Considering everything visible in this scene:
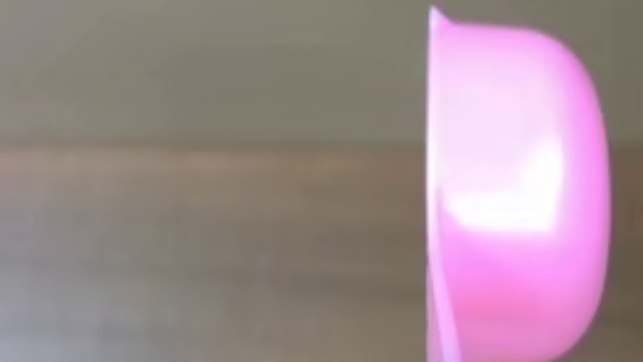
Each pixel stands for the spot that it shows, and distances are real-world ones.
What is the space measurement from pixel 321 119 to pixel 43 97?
17.5cm

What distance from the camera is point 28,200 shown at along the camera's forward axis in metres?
0.550

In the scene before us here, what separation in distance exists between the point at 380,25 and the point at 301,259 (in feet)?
0.471

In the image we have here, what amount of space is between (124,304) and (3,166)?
152 millimetres

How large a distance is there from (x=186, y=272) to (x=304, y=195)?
82 mm

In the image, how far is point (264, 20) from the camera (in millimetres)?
455

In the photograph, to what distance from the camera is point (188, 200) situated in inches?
20.68

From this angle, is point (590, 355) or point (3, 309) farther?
point (3, 309)

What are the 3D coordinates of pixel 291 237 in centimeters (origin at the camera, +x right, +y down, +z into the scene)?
(-1.5, 3.3, 49.2)

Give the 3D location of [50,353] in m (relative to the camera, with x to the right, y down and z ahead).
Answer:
(-0.143, 0.093, 0.477)

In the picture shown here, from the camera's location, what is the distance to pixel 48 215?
0.538 metres

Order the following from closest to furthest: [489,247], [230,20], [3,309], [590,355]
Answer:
[489,247]
[590,355]
[230,20]
[3,309]

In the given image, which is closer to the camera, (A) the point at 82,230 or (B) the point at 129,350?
(B) the point at 129,350

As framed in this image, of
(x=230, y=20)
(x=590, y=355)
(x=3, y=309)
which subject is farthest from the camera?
(x=3, y=309)

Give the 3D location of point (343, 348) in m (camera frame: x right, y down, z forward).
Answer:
(0.014, 0.089, 0.441)

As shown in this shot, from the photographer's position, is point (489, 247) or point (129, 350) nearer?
point (489, 247)

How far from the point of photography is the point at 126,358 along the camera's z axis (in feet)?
1.525

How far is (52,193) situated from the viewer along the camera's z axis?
21.62 inches

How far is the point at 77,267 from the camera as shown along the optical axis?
509 millimetres

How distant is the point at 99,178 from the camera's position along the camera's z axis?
1.802 ft

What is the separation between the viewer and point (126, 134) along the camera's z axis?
55.9 centimetres

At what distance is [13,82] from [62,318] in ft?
0.501

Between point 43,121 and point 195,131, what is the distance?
0.329 feet
